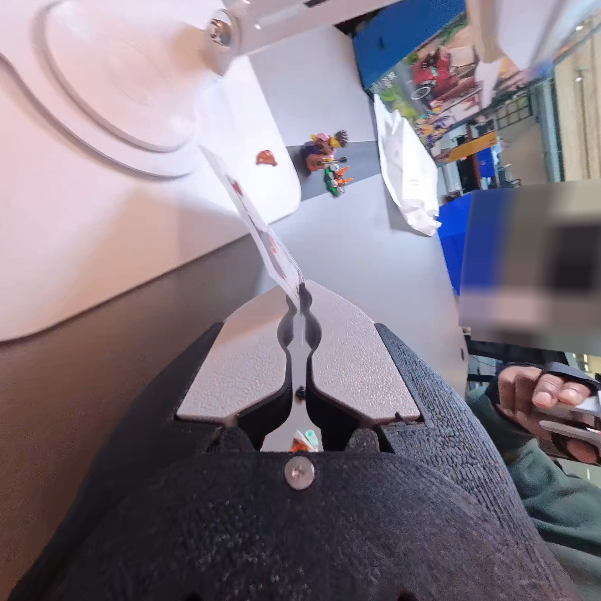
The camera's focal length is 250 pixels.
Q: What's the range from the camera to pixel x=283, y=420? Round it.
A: Around 3in.
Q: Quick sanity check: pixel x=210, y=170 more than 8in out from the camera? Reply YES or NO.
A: NO.
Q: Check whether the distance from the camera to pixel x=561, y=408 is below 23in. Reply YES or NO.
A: YES.
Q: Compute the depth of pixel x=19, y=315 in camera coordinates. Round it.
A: Around 4in.
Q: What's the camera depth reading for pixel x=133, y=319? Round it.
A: Around 5in.
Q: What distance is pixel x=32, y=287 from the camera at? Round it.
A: Around 4in.
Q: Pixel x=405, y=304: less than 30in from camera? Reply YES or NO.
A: YES.
